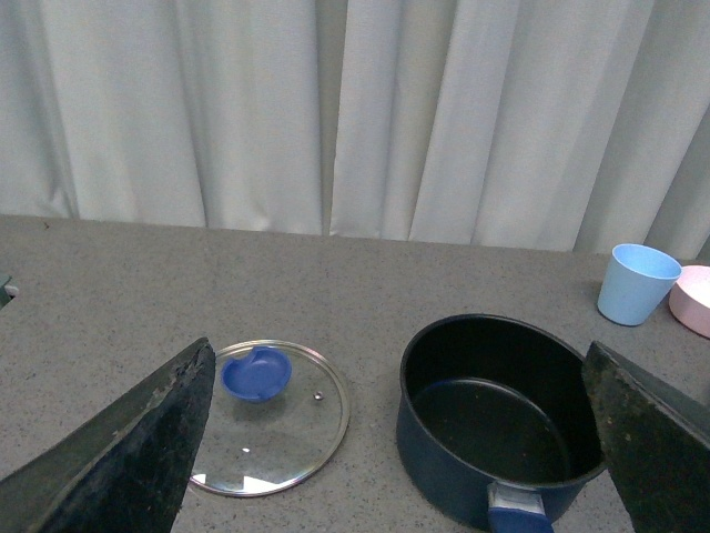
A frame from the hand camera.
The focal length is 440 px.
The horizontal and vertical correction to target the lid at (262, 446) is 4 inches left and 10 inches down.
To center the pot at (496, 430) on the tool axis, the gripper moves 5 inches right and 10 inches down.
Along the tool axis, the pot at (496, 430) sits beyond the tool tip by 8 inches.
The approach depth from the fingertips to the lid at (262, 446) is about 7 inches.
